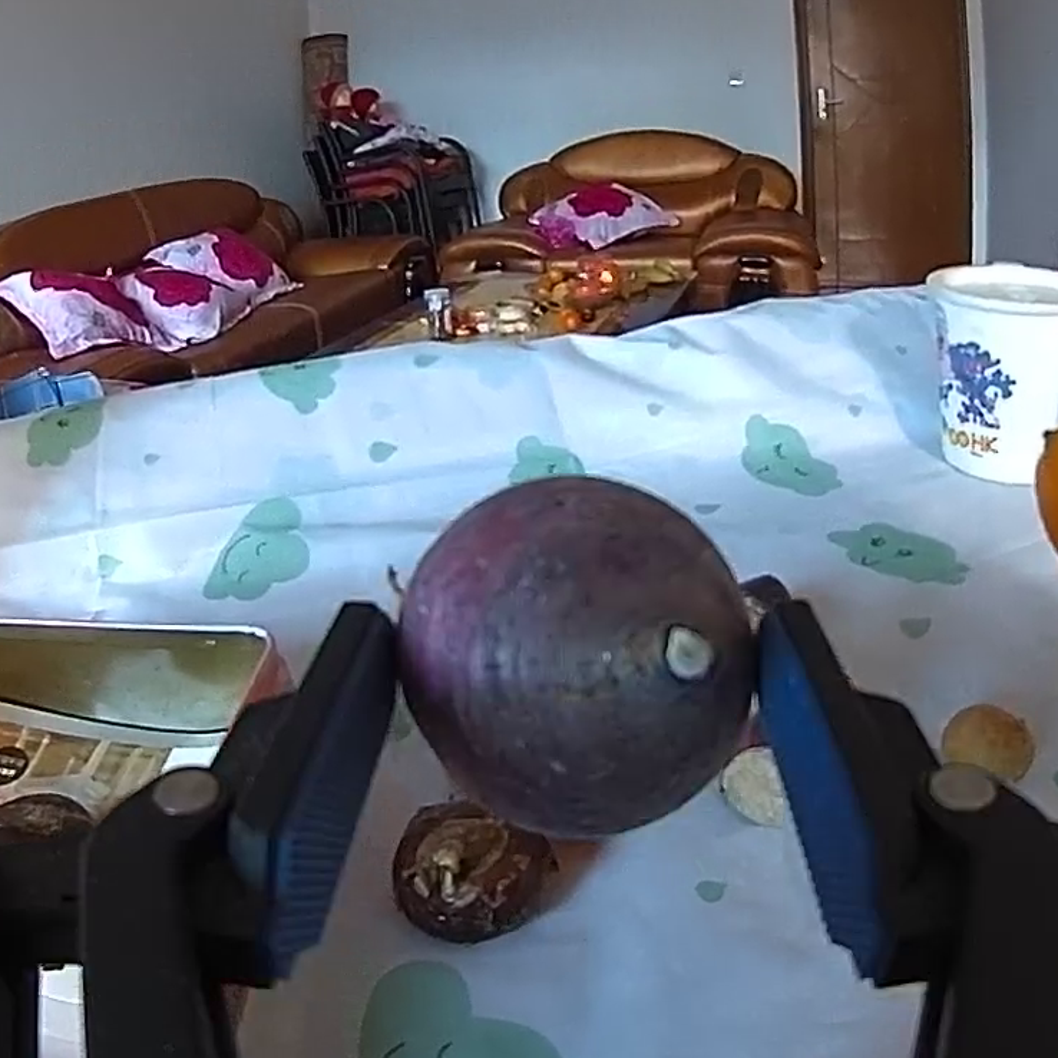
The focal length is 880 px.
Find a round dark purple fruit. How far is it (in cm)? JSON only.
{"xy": [572, 653], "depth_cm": 10.0}
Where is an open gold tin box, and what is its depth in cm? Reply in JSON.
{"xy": [85, 655], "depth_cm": 24.7}
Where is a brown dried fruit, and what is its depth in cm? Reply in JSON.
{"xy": [475, 875], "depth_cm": 18.4}
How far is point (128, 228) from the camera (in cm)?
282.1
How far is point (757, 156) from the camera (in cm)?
386.6
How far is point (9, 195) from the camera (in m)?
2.548
